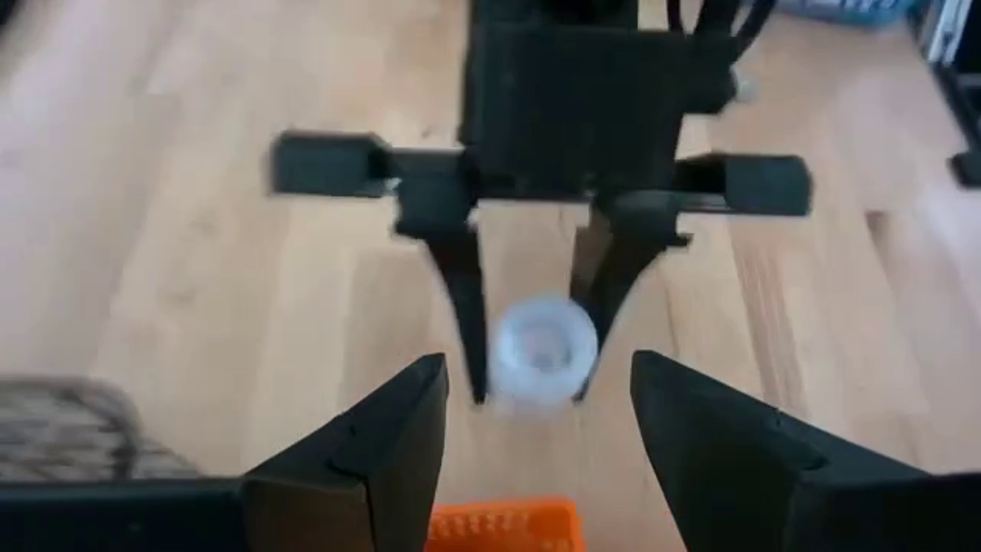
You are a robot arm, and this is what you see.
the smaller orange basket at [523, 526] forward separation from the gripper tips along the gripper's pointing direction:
6 cm.
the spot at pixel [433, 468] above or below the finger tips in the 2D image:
Below.
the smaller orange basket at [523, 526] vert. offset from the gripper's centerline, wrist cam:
Down by 11 cm.
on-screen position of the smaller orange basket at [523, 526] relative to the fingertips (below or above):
Below.
